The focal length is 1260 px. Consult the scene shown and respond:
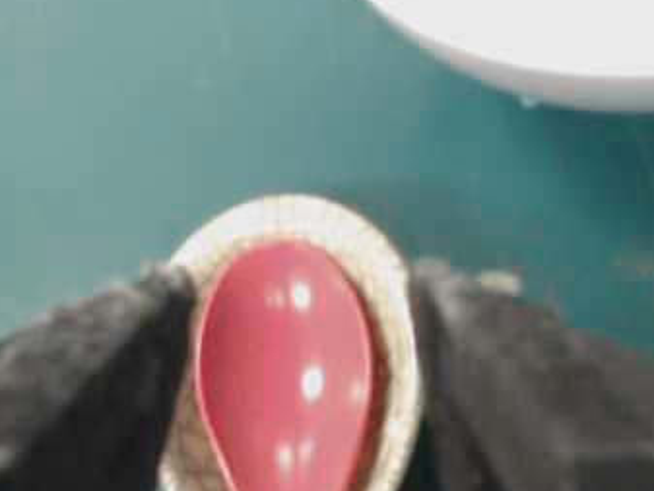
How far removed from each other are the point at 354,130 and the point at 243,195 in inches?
1.28

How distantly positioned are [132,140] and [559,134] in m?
0.112

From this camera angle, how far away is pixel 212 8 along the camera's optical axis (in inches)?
13.81

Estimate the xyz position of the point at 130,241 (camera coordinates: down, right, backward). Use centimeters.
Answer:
(-0.1, -5.0, -32.0)

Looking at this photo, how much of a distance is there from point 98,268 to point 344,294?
3.05 inches

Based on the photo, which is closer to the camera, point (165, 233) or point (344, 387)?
point (344, 387)

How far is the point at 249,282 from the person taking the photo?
27.9 cm

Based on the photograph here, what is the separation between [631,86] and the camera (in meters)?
0.236

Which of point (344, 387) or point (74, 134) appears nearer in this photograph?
point (344, 387)

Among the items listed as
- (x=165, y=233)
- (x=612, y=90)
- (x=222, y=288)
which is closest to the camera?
(x=612, y=90)

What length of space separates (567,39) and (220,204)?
0.095m

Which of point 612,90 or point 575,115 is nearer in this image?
point 612,90

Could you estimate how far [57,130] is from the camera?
1.122ft

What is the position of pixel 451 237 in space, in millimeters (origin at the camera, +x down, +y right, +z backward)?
(-2, 30, -301)

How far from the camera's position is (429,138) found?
31.6 cm

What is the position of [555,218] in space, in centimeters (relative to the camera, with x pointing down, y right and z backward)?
(-0.6, 5.4, -29.8)

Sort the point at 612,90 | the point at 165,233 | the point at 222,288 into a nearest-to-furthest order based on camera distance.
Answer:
the point at 612,90
the point at 222,288
the point at 165,233

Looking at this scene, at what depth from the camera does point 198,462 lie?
270 millimetres

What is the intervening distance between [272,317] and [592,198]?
0.272 ft

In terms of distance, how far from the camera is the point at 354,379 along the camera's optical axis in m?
0.263

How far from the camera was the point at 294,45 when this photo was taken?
0.339 m

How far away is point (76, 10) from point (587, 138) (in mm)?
151

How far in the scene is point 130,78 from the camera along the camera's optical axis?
0.345m
